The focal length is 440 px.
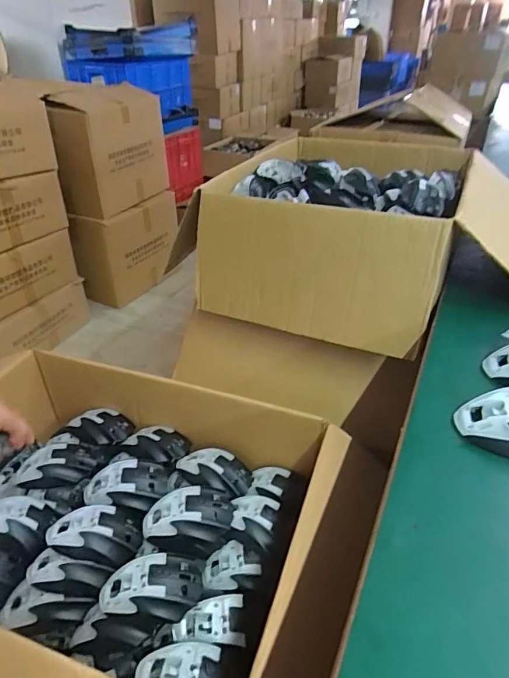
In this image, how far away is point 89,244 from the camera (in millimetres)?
1868

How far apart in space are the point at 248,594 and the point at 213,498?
123 mm

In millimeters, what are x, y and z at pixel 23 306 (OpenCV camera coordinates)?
(-833, -119, 1588)

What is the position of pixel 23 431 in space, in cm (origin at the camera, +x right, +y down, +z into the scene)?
(-31.1, 12.4, 59.2)

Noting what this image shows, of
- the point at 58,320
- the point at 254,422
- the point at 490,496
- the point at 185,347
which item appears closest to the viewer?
the point at 490,496

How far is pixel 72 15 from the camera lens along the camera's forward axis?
6.700ft

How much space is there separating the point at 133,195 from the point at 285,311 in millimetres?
1388

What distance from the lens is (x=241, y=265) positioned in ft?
2.239

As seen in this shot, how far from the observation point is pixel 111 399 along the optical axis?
0.738 meters

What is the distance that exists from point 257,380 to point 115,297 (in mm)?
1400

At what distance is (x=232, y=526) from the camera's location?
1.902 feet

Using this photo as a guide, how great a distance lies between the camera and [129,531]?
0.588 metres

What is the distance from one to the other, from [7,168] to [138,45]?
0.946 m

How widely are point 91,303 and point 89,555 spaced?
161.5cm

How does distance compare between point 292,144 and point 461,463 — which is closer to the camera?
point 461,463

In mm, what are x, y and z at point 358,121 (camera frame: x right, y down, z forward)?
(263, -554, 1118)

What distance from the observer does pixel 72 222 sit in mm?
1812

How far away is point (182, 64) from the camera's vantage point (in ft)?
7.222

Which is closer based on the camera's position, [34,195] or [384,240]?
[384,240]

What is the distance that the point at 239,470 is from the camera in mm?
667

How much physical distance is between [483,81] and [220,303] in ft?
6.369

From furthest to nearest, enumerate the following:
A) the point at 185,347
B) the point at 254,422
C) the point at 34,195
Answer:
the point at 34,195
the point at 185,347
the point at 254,422

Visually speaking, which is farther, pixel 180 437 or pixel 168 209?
pixel 168 209
